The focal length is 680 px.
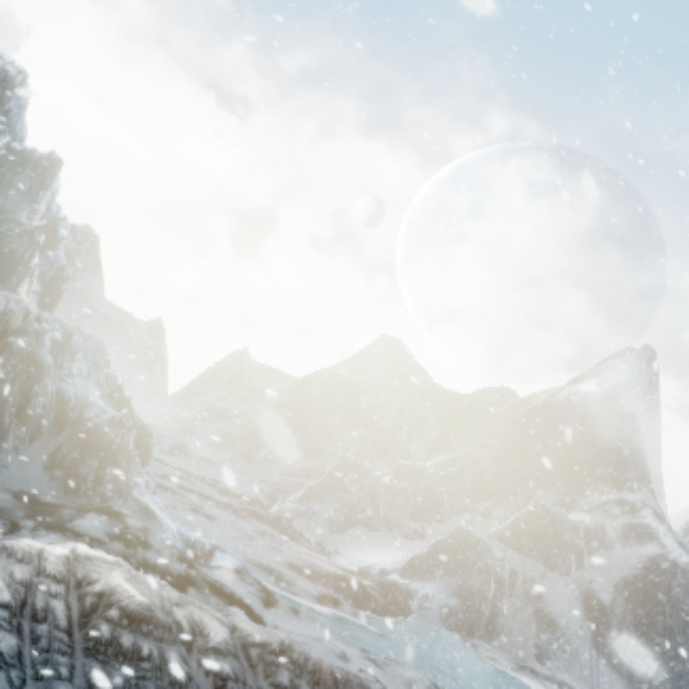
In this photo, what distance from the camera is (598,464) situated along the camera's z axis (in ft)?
216

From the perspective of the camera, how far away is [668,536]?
56.2 metres

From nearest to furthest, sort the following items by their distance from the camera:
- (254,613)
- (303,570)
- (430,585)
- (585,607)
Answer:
1. (254,613)
2. (303,570)
3. (430,585)
4. (585,607)

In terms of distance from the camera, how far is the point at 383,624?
103 ft

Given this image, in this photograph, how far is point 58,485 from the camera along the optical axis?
1955cm

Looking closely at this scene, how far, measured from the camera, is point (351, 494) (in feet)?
186

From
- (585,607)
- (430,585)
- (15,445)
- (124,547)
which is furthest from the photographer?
(585,607)

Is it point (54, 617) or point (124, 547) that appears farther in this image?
point (124, 547)

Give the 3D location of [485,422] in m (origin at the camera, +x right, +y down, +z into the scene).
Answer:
(15.78, 8.47, 78.23)

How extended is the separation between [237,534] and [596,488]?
39.1 metres

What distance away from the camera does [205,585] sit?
677 inches

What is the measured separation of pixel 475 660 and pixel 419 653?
7379 millimetres

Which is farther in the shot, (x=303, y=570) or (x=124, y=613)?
(x=303, y=570)

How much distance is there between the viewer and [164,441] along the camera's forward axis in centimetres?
7429

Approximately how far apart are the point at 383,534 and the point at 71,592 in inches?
1899

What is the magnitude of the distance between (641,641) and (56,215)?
149 feet

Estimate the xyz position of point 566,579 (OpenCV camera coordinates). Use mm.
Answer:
(15330, 16132, 49283)

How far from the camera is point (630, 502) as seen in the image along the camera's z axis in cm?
5924

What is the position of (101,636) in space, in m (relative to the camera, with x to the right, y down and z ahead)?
(-3.08, 3.64, 8.71)

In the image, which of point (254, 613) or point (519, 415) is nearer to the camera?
point (254, 613)

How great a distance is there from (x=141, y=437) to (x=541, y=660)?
29.4 m

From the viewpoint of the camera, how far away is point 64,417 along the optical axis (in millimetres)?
21283

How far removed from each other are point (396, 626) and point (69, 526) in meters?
20.8
